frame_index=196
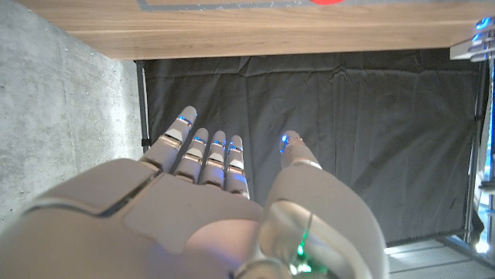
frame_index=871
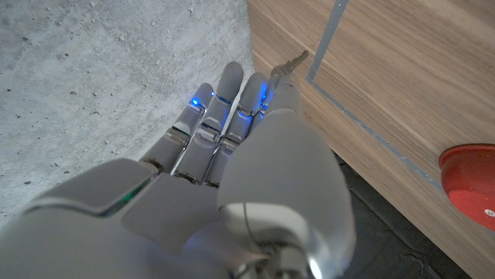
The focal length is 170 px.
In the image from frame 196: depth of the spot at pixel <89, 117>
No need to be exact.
About 484 mm.
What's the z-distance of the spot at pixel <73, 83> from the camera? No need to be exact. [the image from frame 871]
About 278 mm.
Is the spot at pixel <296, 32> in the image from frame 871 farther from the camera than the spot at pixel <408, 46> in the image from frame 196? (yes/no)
No.
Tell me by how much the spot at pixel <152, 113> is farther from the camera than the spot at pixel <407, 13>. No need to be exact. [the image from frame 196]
About 183 mm.
